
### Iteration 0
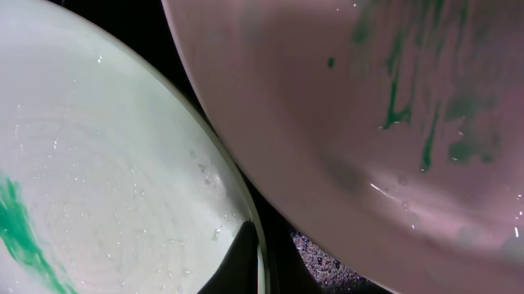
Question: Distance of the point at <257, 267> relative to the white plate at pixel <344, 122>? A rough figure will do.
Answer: approx. 0.04 meters

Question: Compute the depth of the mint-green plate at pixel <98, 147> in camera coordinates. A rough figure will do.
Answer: approx. 0.10 meters

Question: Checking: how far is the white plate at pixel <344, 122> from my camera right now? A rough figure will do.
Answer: approx. 0.07 meters

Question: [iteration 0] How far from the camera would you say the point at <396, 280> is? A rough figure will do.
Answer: approx. 0.07 meters


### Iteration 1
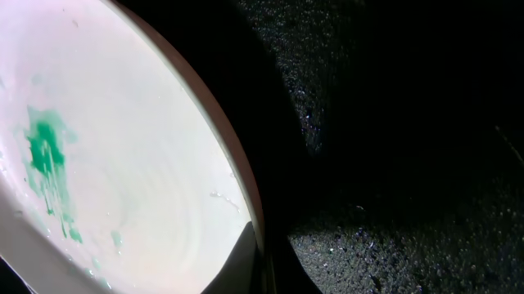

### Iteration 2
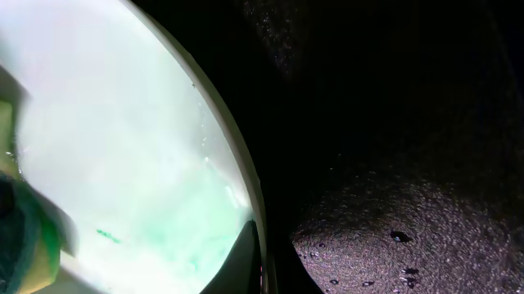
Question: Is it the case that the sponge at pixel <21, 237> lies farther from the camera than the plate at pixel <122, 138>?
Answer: yes

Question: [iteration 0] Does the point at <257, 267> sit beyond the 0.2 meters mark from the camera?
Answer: no

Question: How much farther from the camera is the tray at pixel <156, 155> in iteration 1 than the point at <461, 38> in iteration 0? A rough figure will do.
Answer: 0.04 meters

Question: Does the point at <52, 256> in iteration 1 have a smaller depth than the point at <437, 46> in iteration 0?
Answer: no

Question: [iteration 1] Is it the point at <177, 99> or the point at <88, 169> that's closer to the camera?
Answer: the point at <177, 99>

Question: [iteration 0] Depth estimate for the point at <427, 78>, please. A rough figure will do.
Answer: approx. 0.07 meters

